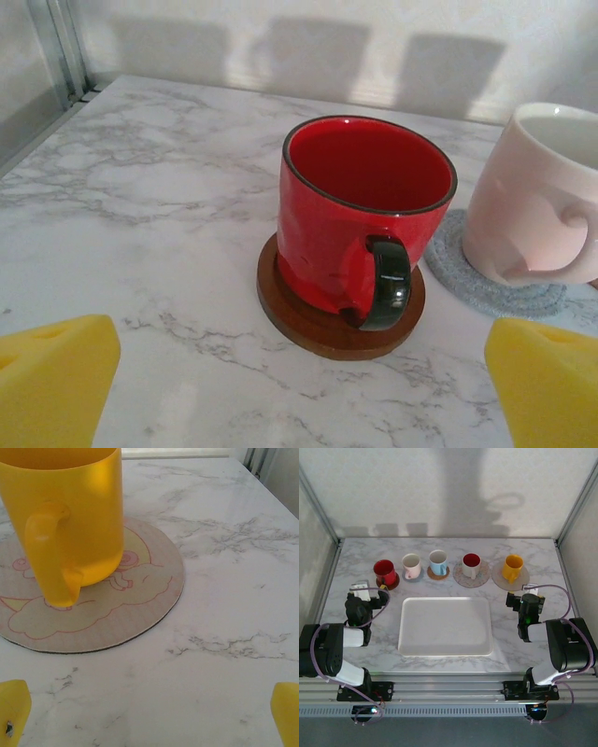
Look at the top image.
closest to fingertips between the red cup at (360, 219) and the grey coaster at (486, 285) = the red cup
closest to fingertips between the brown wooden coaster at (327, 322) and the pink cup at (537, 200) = the brown wooden coaster
